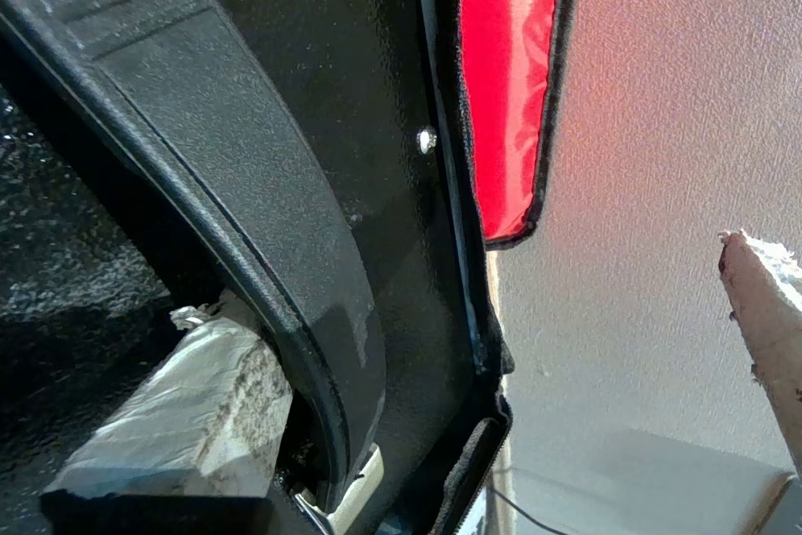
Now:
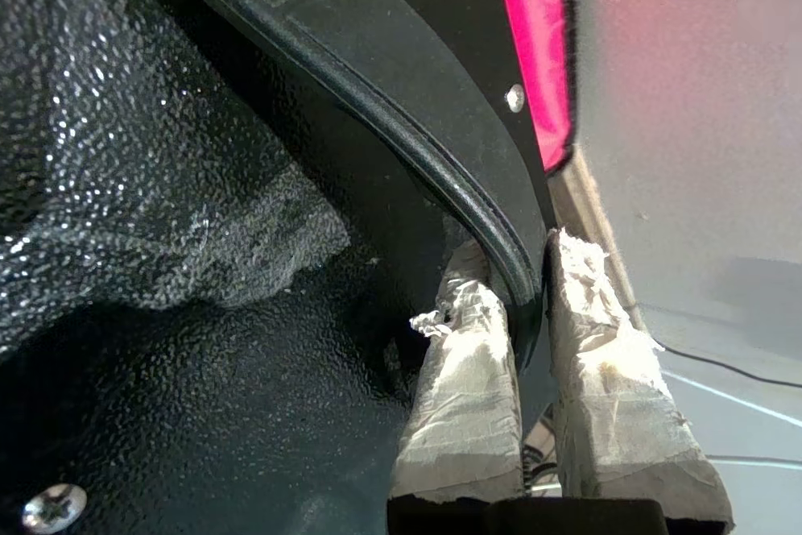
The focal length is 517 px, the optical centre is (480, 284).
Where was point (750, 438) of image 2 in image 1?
out of view
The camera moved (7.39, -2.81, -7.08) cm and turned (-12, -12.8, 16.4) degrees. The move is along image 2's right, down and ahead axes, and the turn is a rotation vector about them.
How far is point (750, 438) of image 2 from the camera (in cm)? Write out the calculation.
Match in image 1: out of view, so can't triangulate
Depth by eye ≈ 73.0 cm
